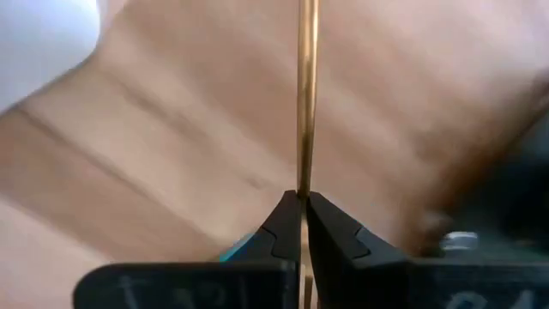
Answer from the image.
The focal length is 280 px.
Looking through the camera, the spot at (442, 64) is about 138 millimeters away.
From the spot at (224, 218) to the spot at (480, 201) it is 136 millimeters.
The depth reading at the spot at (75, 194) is 137 millimeters.
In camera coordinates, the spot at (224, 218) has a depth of 146 millimeters.
